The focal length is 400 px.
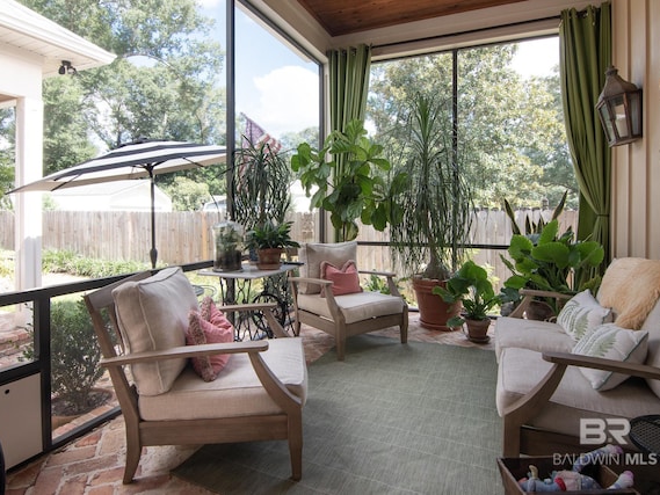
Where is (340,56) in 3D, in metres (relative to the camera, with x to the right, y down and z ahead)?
(0.13, -2.42, 5.04)

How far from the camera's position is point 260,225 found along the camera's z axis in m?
3.54

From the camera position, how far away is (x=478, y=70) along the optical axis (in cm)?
460

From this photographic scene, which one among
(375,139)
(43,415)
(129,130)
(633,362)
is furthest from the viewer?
(375,139)

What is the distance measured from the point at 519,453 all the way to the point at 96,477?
6.22 ft

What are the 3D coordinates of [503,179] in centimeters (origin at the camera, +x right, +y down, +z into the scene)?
(196, -77, 452)

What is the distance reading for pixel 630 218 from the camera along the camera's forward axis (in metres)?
3.28

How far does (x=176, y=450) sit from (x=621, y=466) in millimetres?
1941

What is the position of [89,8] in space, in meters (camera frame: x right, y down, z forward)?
(-1.43, -1.42, 2.34)

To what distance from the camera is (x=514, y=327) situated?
2630 millimetres

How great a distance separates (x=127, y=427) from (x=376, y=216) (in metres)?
3.12

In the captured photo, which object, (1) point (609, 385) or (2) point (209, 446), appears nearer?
(1) point (609, 385)

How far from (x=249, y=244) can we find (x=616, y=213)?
11.1 ft

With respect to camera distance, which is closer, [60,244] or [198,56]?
[60,244]

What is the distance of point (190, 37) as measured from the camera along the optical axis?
3.16 meters

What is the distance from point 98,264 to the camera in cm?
244

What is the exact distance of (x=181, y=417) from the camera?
1.75m

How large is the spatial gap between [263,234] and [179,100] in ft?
3.99

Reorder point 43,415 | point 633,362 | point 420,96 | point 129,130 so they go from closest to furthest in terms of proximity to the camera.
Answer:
point 633,362 → point 43,415 → point 129,130 → point 420,96

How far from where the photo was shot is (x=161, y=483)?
1.78 meters

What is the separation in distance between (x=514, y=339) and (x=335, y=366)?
4.47 feet

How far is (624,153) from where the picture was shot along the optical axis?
3421mm
